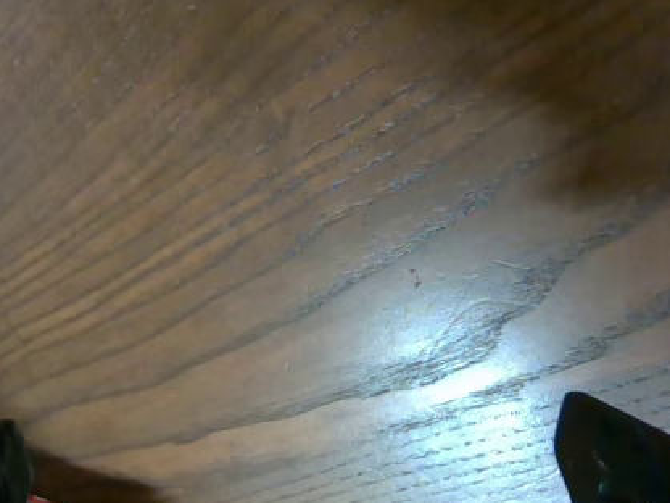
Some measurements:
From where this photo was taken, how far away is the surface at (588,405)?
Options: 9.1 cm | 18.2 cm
9.1 cm
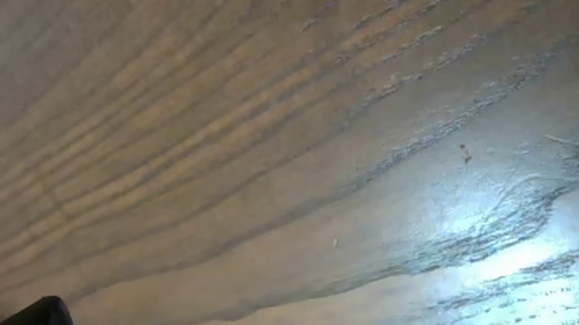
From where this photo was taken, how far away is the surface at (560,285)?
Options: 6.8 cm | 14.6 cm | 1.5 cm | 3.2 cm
14.6 cm
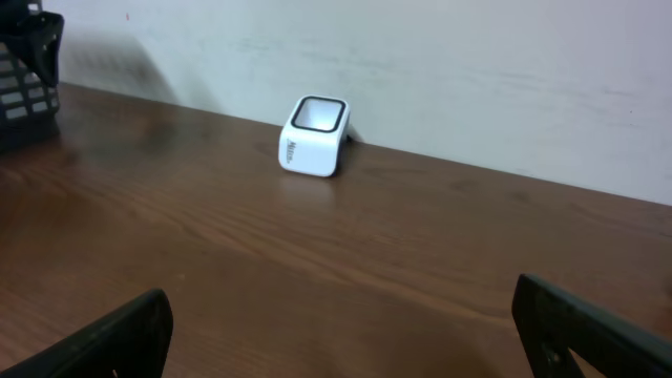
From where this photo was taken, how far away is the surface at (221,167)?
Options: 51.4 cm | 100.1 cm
51.4 cm
